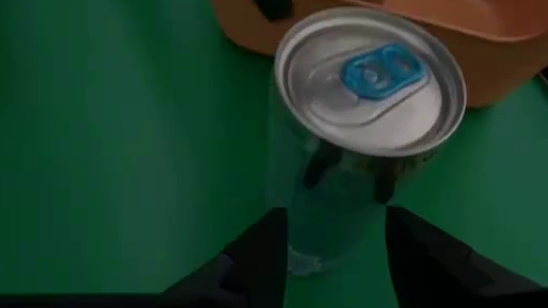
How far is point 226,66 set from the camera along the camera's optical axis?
0.274 m

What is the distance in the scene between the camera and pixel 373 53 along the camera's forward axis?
0.333 ft

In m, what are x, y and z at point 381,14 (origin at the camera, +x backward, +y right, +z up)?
(-0.108, 0.034, 0.044)

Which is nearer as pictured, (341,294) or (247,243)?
(247,243)

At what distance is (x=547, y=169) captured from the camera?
240mm

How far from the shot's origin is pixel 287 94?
95 millimetres

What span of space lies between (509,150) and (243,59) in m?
0.214

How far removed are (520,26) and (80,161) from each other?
1.188 feet

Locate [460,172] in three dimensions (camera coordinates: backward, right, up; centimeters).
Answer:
(-23.6, 13.1, -1.3)

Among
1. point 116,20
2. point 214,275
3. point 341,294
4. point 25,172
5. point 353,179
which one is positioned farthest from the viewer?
point 116,20

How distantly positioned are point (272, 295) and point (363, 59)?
0.069 metres

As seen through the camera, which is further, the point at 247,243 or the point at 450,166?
the point at 450,166

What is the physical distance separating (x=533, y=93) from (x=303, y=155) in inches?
11.10

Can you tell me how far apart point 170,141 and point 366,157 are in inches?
6.93

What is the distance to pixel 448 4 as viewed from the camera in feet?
1.045

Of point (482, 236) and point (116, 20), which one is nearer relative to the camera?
point (482, 236)

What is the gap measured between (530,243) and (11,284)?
0.303 m

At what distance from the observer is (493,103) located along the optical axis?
0.826ft

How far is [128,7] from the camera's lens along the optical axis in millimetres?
302

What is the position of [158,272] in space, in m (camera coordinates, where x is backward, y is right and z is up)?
(-0.193, -0.063, -0.065)

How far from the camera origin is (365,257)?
202 mm

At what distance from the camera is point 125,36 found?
0.931ft

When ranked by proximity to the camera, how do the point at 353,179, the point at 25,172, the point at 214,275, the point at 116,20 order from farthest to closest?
the point at 116,20 > the point at 25,172 > the point at 353,179 > the point at 214,275
